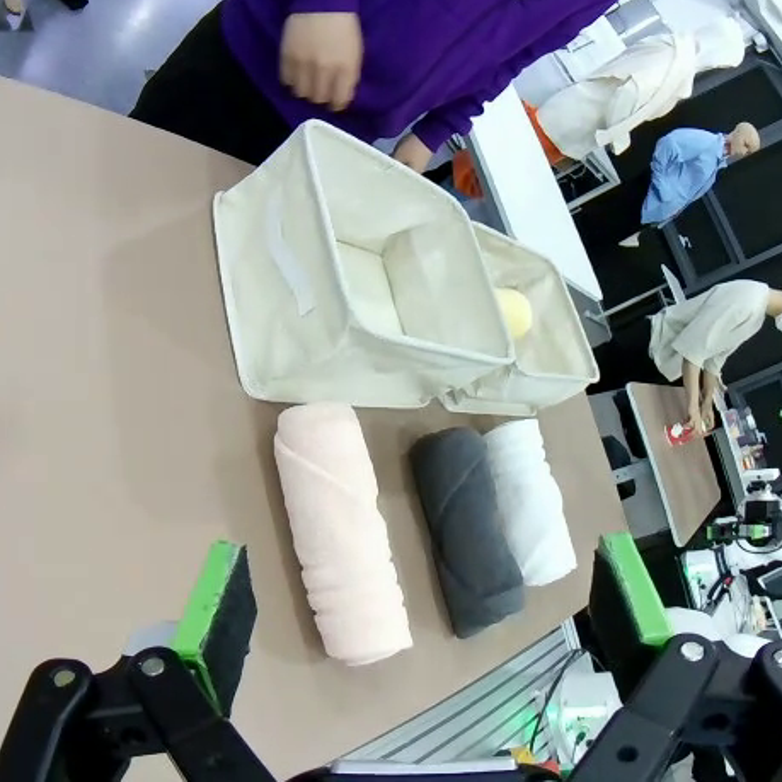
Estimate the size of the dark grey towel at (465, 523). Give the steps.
Real span ≈ 20.9 cm
Edge pixels: (439, 431), (493, 623)
Span in pixels = √((493 − 439)² + (623 − 431)²) = 199 px
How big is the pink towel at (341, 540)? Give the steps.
Real span ≈ 21.5 cm
Edge pixels: (310, 405), (369, 662)
Span in pixels = √((369 − 310)² + (662 − 405)²) = 264 px
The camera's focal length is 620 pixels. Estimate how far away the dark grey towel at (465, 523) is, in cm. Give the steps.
Depth = focal length × real span / span in pixels = 620 × 20.9 / 199 = 65.1 cm
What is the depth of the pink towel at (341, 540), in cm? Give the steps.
Depth = focal length × real span / span in pixels = 620 × 21.5 / 264 = 50.5 cm
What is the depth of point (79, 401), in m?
0.393
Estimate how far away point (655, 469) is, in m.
1.926
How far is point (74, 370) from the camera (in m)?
0.397
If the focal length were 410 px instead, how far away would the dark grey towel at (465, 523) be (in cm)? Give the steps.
Depth = focal length × real span / span in pixels = 410 × 20.9 / 199 = 43.1 cm
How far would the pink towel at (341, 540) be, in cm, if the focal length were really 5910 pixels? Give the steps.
Depth = focal length × real span / span in pixels = 5910 × 21.5 / 264 = 481.3 cm
